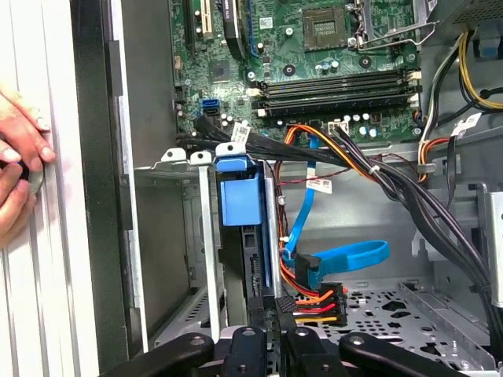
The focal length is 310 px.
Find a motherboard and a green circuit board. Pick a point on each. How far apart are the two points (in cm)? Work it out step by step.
Motherboard: pixel (269, 64), depth ≈ 31.8 cm
Green circuit board: pixel (207, 72), depth ≈ 32.5 cm
Offset across the image ≈ 6.5 cm
Depth offset = 32.5 - 31.8 = 0.7 cm
Straight-line distance = √(offset across the image² + depth offset²) = √(6.5² + 0.7²) = 6.5 cm
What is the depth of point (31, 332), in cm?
37.1
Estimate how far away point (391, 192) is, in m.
0.250
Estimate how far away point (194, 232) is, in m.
0.342
